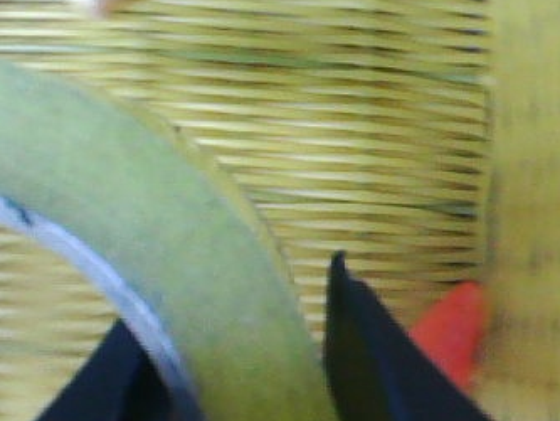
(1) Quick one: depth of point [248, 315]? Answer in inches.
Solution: Somewhere near 3.6 inches.
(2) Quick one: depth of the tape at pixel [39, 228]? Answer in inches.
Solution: Somewhere near 3.4 inches.
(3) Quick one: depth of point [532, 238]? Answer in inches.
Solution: Somewhere near 9.8 inches.
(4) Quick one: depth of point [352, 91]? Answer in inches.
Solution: Somewhere near 10.4 inches.
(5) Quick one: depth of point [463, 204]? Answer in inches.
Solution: Somewhere near 10.4 inches.
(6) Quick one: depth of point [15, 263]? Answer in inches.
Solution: Somewhere near 10.0 inches.
